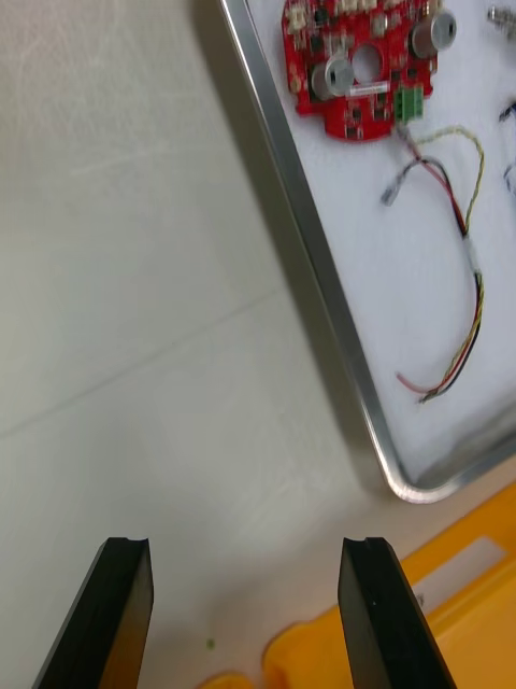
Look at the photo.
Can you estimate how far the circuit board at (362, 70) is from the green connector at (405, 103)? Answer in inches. 1.2 in.
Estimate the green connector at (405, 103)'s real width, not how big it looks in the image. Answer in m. 0.016 m.
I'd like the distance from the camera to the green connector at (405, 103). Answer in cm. 23.1 cm.
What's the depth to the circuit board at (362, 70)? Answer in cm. 23.1 cm.
